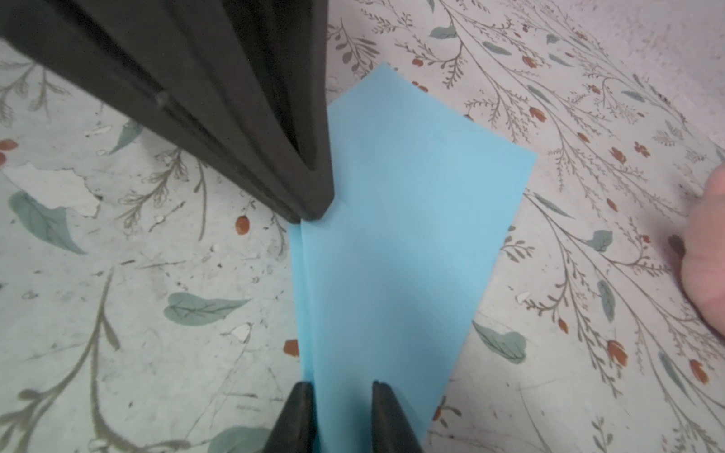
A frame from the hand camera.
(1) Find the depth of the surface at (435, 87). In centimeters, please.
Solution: 21.5 cm from the camera.
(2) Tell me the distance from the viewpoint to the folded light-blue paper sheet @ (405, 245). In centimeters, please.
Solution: The depth is 13.8 cm.
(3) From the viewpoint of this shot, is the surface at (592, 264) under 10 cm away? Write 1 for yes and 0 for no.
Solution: 0
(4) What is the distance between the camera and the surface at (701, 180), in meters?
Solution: It's 0.283 m away.
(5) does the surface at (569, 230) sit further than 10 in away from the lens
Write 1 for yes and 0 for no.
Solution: 0
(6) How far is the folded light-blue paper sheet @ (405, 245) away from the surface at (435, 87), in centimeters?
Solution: Roughly 12.9 cm in a straight line.
